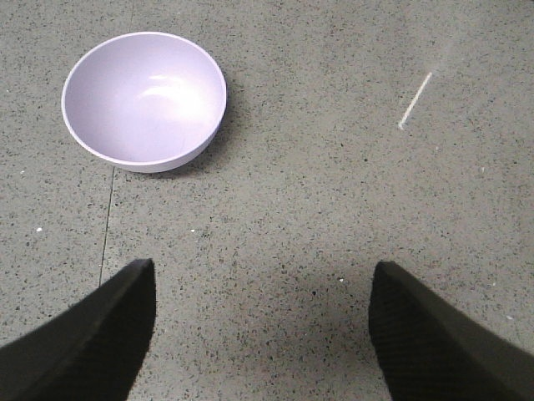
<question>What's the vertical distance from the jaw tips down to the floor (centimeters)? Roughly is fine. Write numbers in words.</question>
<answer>Twenty-three centimetres.</answer>
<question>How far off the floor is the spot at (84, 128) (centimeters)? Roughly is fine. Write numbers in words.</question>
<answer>Four centimetres.</answer>
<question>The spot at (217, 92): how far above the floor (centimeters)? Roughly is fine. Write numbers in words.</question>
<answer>Five centimetres.</answer>
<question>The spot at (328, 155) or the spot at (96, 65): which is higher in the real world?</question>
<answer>The spot at (96, 65).</answer>
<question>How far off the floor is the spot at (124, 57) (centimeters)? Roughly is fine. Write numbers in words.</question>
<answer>Four centimetres.</answer>
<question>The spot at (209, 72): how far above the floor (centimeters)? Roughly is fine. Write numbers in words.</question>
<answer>Five centimetres.</answer>
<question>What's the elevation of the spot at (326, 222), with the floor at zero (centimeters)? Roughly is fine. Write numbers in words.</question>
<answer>Zero centimetres.</answer>
